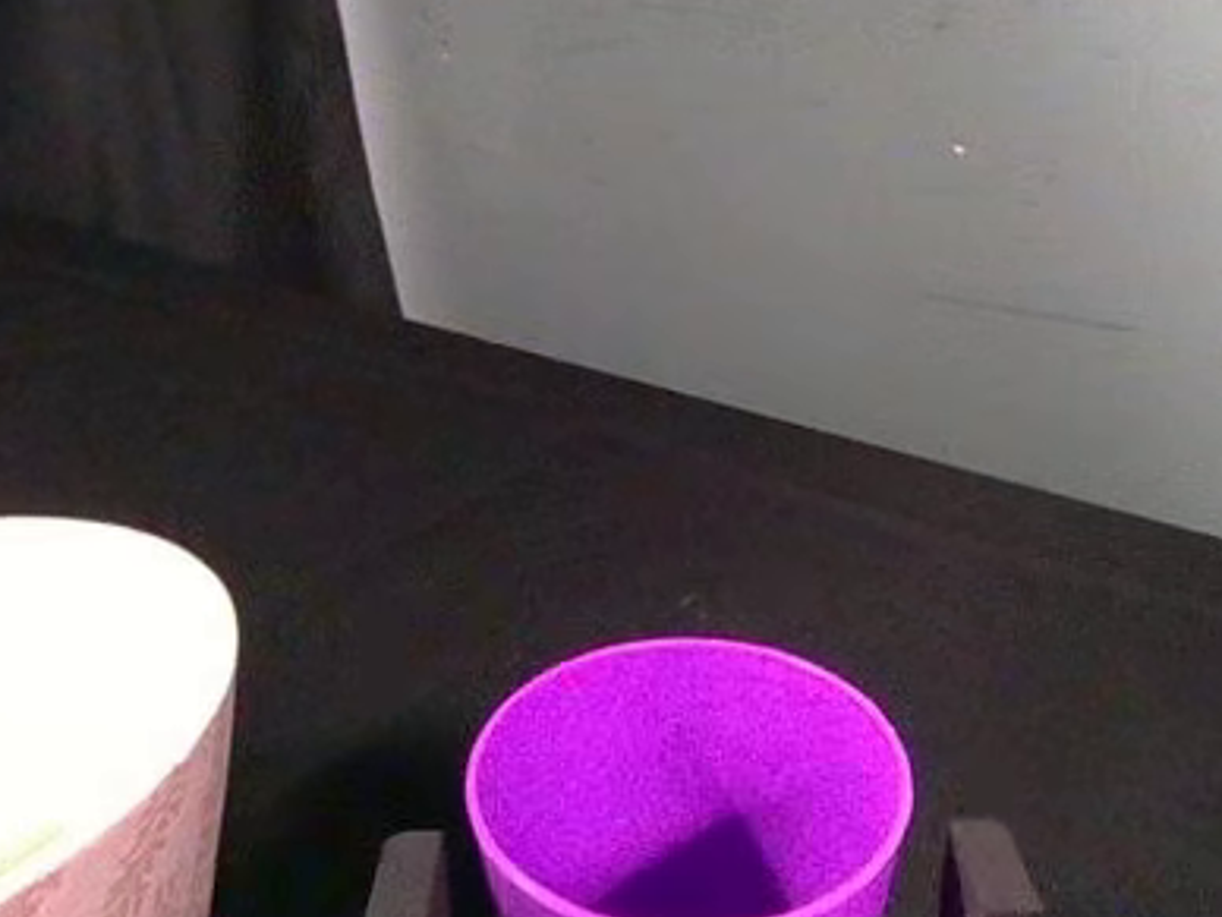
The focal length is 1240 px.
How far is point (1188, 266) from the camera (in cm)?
65.8
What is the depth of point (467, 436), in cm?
47.7
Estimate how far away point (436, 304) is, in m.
1.047
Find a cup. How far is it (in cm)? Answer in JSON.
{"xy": [691, 805], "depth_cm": 22.0}
